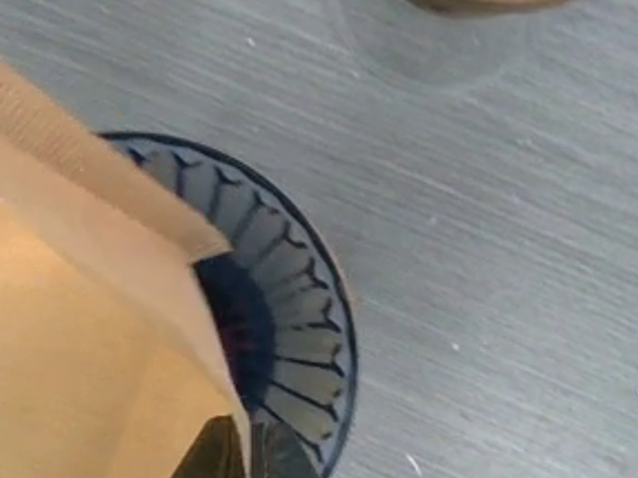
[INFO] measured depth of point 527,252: 15.5 inches
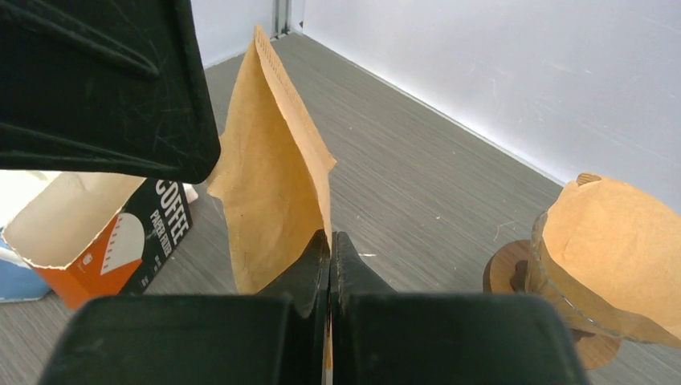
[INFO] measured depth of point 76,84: 2.5 inches
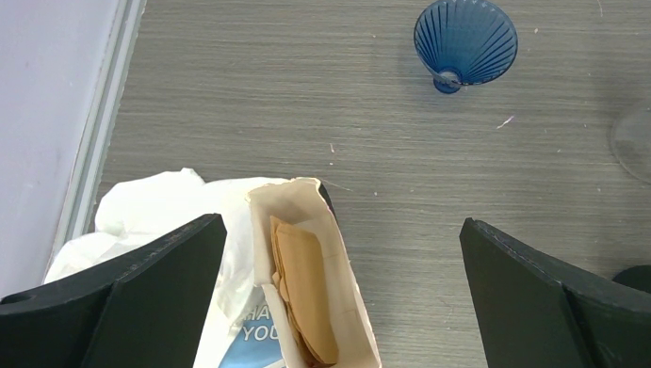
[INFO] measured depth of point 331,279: 11.2 inches
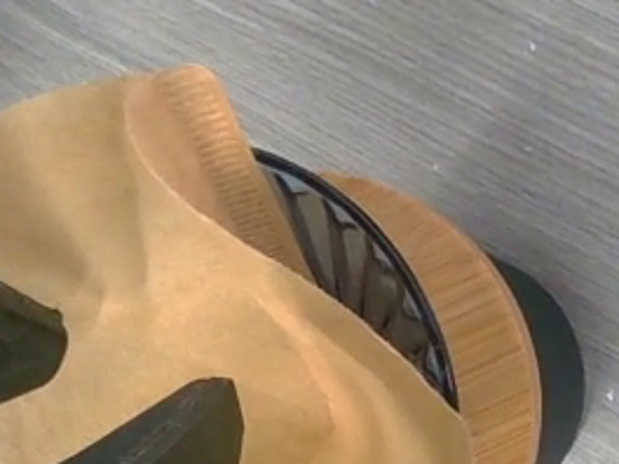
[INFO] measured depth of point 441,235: 8.1 inches
